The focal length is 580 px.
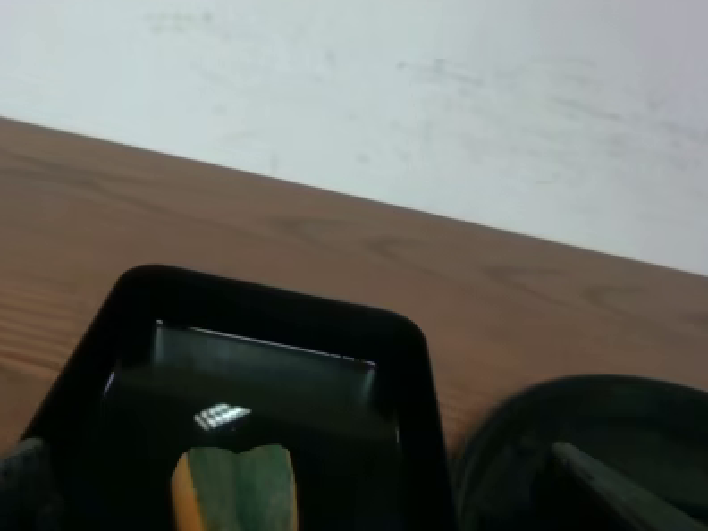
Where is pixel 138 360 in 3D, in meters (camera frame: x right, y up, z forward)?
(-0.126, -0.056, 0.329)

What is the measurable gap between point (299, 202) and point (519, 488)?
34.1 centimetres

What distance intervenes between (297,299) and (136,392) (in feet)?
0.345

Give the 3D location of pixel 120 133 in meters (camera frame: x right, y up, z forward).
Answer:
(-0.235, 0.133, 0.564)

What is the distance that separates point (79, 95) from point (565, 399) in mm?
501

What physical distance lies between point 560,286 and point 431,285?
0.134 m

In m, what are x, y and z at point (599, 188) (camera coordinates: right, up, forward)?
(0.241, 0.076, 0.598)

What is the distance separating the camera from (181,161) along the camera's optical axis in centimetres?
58.5

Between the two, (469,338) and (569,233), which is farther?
(569,233)

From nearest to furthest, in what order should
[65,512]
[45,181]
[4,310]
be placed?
[65,512] < [4,310] < [45,181]

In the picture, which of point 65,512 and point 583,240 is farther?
point 583,240

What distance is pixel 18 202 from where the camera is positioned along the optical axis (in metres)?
0.448

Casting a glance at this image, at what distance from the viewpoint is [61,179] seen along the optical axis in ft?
1.626

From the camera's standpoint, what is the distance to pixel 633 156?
58.2 cm

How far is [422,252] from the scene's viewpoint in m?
0.544

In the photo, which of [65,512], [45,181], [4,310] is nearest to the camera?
[65,512]

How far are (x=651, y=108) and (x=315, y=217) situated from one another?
0.324m

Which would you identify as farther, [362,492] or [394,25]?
[394,25]

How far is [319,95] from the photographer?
1.782 ft

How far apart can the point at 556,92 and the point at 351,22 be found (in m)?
0.197

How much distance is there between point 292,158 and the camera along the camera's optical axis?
0.577 m

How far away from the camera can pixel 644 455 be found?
374mm

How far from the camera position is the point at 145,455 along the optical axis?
0.919 feet
